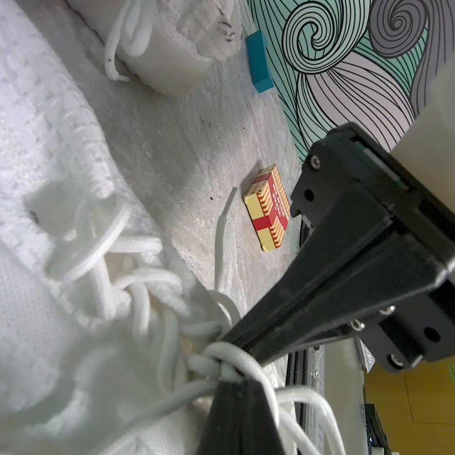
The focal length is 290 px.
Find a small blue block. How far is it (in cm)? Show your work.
Pixel: (257, 58)
Edges: (252, 34), (265, 90)
Apparent size = √((265 − 252)² + (90 − 34)²) = 57 px
Real size ≈ 8.3 cm
Distance from the camera = focal length × real size ÷ apparent size = 290 × 8.3 ÷ 57 = 42.2 cm
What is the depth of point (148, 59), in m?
0.17
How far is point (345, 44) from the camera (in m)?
0.56
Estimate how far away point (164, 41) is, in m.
0.17
